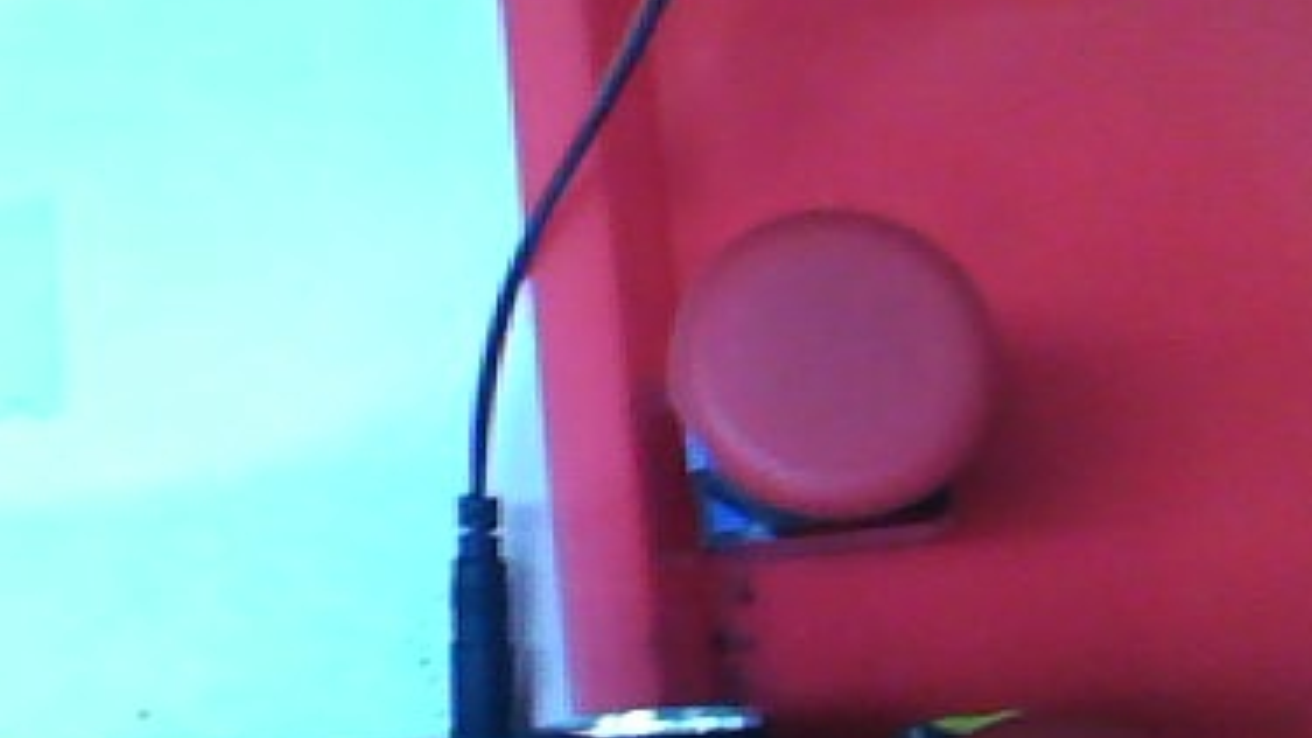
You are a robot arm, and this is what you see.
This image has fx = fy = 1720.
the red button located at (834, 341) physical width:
3.8 cm
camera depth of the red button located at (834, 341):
20.5 cm
